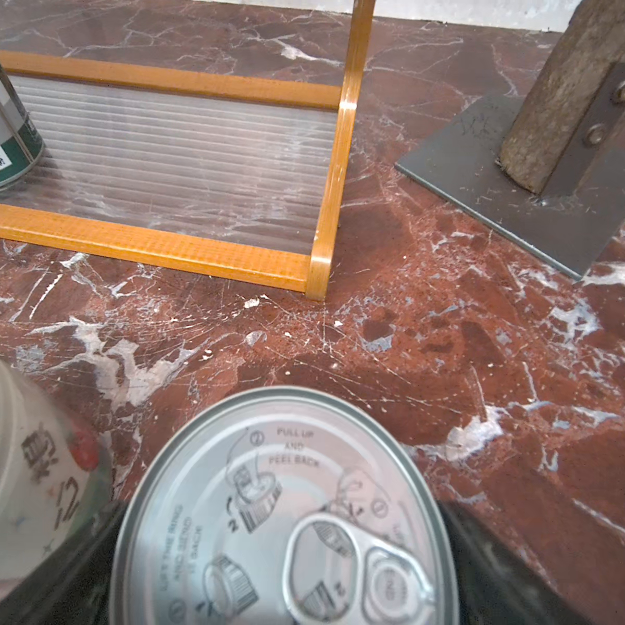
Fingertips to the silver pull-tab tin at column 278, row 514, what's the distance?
Looks like 12 millimetres.
